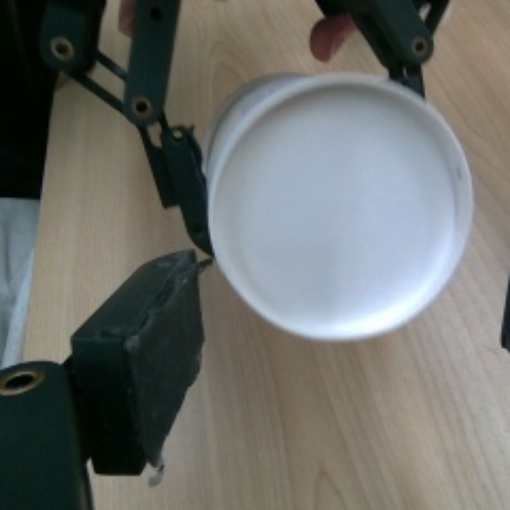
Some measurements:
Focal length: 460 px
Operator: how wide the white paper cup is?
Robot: 65 mm
